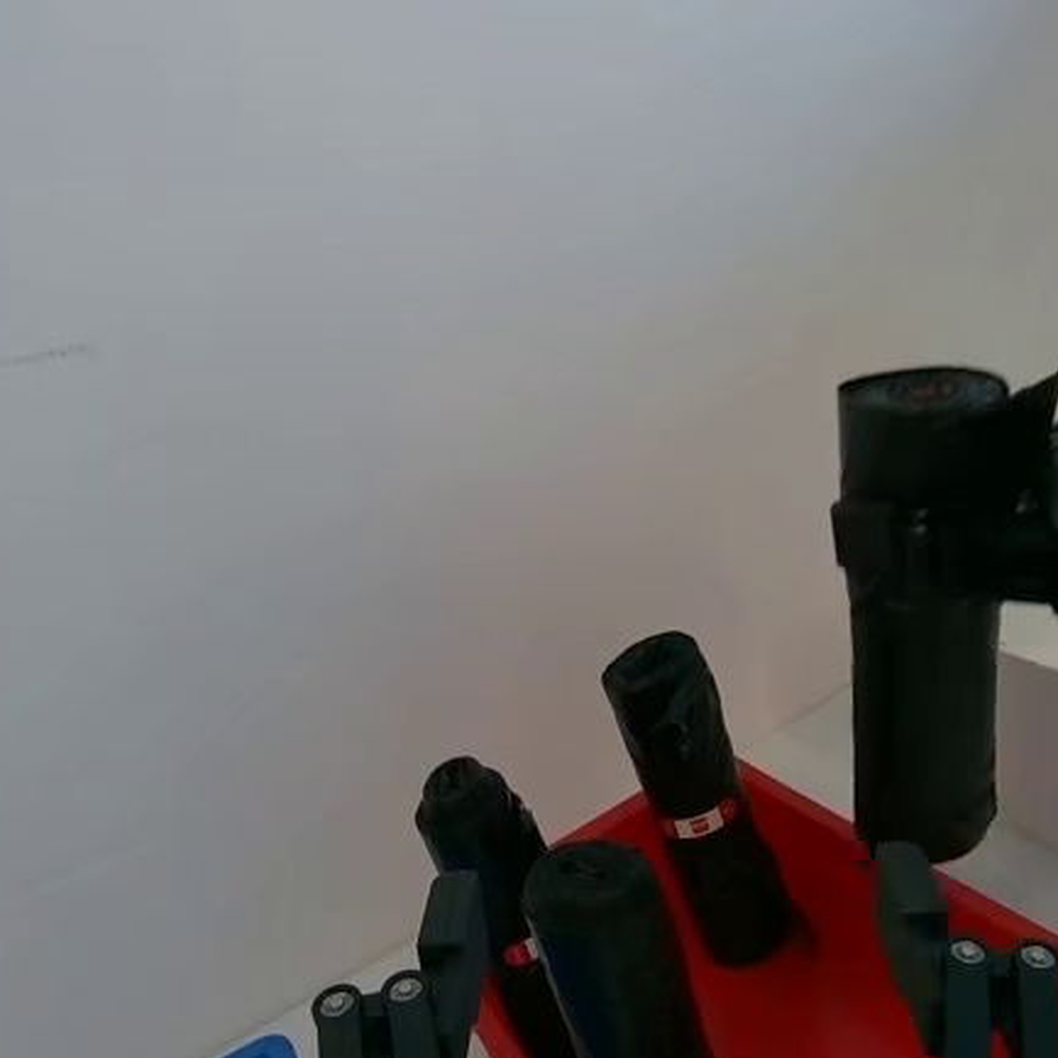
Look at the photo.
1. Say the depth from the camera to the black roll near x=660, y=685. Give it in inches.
15.5
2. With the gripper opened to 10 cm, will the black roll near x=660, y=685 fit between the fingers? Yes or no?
Yes
